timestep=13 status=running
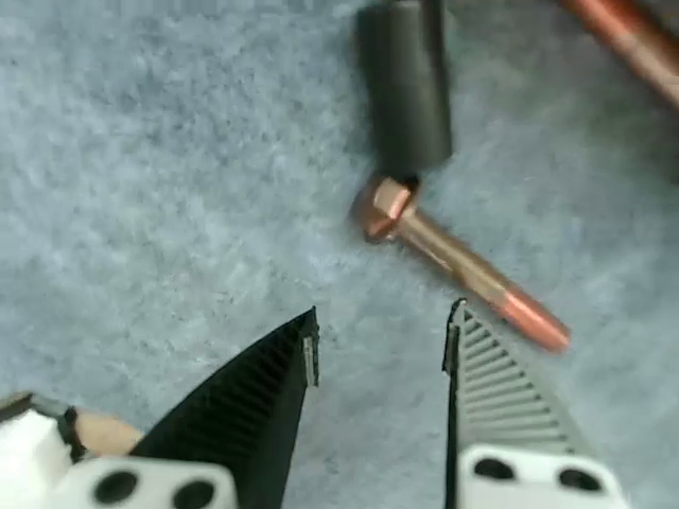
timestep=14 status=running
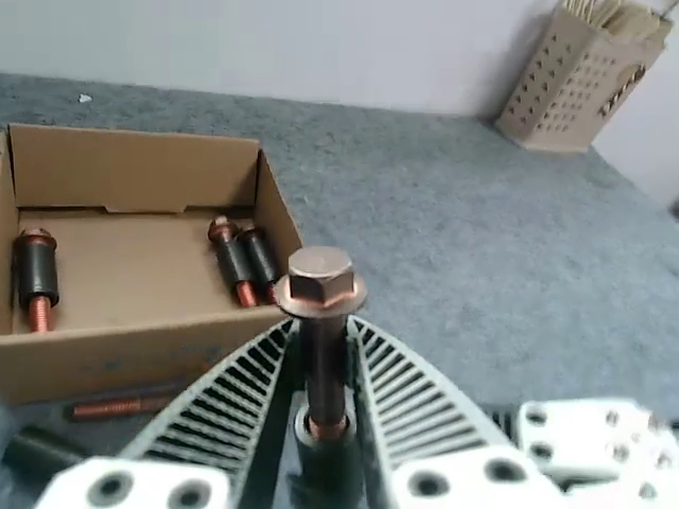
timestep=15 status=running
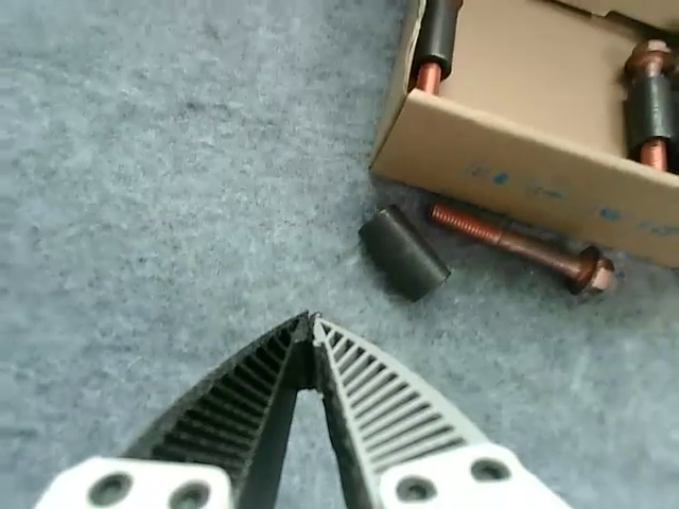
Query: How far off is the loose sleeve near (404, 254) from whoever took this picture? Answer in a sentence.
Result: I'd estimate 17.2cm.
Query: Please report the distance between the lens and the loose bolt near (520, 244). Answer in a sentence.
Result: It's about 18.9cm away.
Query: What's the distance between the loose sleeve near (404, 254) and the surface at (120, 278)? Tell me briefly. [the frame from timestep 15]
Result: Somewhere around 9.9cm.
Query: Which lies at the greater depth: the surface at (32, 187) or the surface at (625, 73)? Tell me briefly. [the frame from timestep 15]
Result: The surface at (625, 73), by depth.
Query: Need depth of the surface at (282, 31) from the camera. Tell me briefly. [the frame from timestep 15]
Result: Roughly 21.3cm from the viewpoint.
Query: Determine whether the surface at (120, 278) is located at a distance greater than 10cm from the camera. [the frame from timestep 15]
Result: yep
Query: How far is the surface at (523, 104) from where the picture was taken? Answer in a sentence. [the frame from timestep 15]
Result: Its depth is about 22.0cm.
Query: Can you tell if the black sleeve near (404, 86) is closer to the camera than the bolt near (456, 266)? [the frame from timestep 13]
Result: yep
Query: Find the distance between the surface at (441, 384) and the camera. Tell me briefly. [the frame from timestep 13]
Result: Roughly 15.5cm.
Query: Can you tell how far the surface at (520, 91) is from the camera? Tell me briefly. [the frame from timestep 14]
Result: Roughly 59.9cm from the viewpoint.
